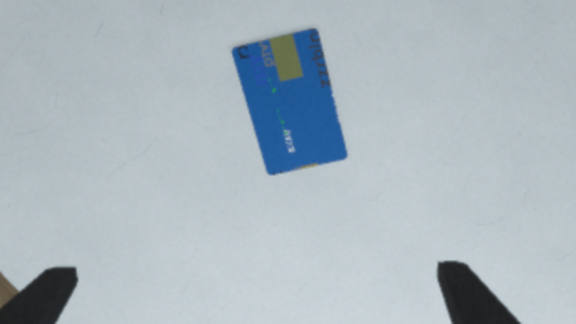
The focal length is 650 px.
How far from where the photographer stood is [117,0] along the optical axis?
38.5cm

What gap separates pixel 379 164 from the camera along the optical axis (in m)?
0.415

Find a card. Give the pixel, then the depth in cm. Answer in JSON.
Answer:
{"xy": [291, 101], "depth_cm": 40.1}

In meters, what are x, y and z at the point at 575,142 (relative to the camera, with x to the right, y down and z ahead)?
(0.182, -0.012, 0.402)

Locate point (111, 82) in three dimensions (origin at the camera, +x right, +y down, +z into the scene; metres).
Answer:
(-0.109, -0.049, 0.404)

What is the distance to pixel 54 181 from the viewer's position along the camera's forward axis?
431mm

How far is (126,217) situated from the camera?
0.439m

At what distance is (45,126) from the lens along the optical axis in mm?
417

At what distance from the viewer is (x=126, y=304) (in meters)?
0.465

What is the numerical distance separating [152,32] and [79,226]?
0.476ft

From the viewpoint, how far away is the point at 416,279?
44.5 centimetres

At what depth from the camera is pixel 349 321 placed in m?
0.461
